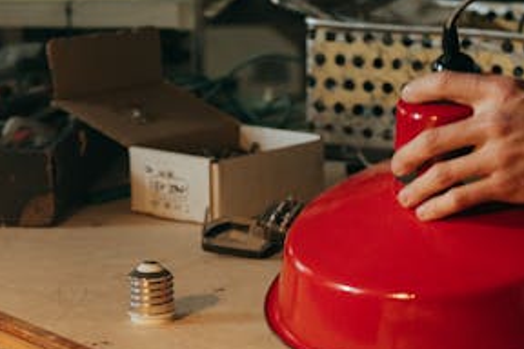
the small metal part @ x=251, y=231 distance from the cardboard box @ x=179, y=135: 0.23 m.
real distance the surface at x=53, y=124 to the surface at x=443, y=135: 0.67 m.
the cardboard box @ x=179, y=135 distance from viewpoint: 2.32 m.
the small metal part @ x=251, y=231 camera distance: 2.13 m.
